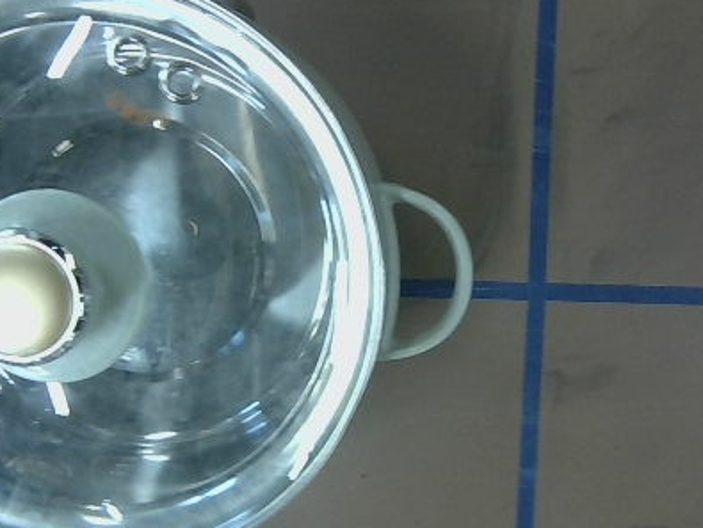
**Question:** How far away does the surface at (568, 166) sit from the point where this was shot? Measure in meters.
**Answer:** 0.443

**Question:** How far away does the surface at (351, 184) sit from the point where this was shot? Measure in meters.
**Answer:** 0.317

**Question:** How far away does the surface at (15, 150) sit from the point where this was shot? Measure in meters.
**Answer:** 0.368

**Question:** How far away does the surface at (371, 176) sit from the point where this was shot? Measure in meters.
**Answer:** 0.327

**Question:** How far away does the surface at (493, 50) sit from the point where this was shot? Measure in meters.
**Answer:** 0.437

